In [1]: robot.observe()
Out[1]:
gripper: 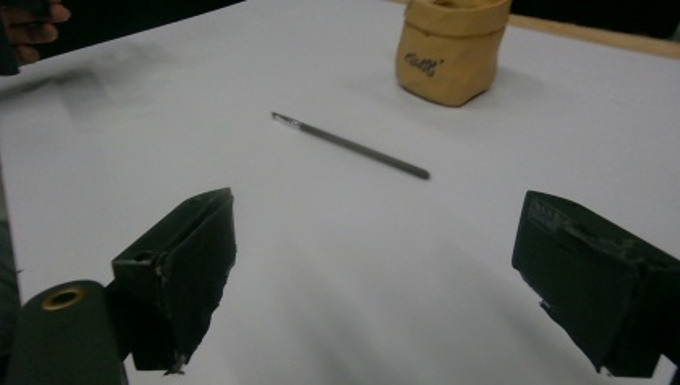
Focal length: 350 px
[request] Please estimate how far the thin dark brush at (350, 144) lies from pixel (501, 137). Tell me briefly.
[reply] Somewhere around 0.111 m.
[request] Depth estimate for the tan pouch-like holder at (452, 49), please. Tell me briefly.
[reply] It's roughly 0.257 m from the lens.
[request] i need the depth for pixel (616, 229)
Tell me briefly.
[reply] 0.072 m from the camera.
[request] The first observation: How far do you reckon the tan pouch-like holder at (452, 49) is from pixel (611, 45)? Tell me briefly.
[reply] Around 0.209 m.
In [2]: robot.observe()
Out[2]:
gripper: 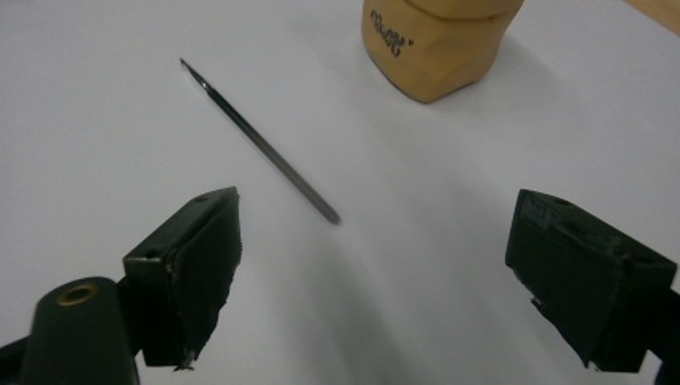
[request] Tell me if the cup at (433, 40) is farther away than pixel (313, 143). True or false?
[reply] false
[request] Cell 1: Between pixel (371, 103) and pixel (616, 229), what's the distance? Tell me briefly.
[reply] 0.253 m
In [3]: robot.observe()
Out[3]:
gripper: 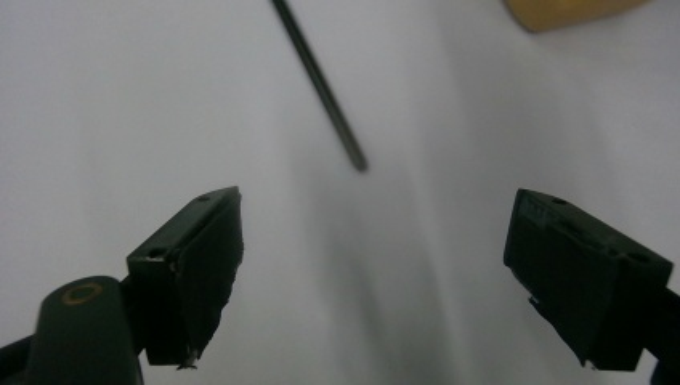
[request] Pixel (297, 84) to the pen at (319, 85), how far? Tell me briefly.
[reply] Somewhere around 0.010 m.
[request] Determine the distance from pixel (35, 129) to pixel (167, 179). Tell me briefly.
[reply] I'd say 0.065 m.
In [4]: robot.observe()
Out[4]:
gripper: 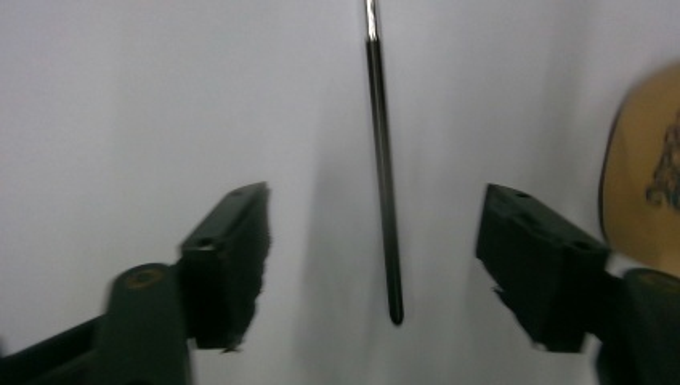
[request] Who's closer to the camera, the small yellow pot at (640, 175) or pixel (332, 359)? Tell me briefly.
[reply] The small yellow pot at (640, 175) is closer.
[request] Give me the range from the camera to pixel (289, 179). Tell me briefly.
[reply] Its depth is about 0.143 m.
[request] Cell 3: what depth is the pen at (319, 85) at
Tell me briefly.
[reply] Approximately 0.152 m.
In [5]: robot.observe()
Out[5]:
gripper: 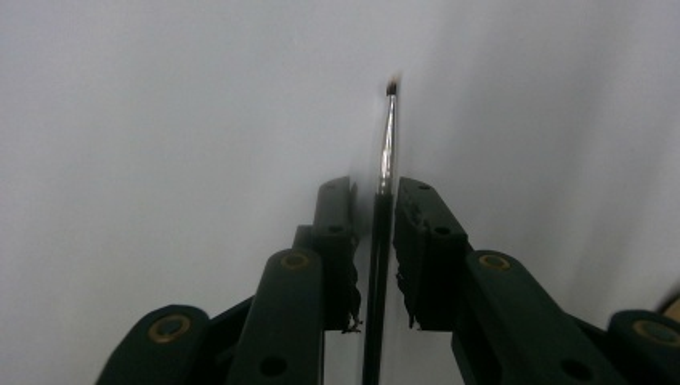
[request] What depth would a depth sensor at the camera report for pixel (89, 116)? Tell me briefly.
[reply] 0.111 m or so.
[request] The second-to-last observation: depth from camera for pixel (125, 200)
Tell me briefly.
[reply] The depth is 0.143 m.
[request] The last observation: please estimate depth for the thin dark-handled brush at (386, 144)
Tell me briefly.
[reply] I'd say 0.113 m.
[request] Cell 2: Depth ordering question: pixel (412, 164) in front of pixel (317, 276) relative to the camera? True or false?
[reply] false
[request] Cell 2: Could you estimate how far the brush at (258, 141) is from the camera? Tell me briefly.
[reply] Roughly 0.197 m.
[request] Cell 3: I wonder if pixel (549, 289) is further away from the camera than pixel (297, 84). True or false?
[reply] false
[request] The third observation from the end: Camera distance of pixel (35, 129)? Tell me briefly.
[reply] Its depth is about 0.156 m.
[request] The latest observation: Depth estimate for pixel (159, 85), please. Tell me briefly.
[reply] Maybe 0.110 m.
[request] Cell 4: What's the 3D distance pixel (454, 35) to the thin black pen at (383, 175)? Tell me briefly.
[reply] Just about 0.063 m.
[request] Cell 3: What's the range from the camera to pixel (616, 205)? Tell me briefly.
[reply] Approximately 0.146 m.
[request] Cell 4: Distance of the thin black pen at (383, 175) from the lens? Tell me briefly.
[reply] 0.142 m from the camera.
